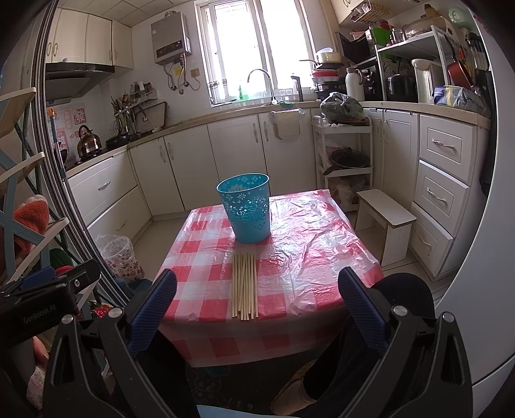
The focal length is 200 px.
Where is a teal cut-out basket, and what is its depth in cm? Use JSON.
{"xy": [244, 193], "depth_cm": 44.4}
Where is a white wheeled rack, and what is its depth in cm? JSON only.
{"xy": [322, 128], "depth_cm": 102.9}
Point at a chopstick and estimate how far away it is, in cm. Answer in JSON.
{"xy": [244, 263], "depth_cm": 45.2}
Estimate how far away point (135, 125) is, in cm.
160.6
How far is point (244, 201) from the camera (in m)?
0.454
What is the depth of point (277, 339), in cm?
34.2
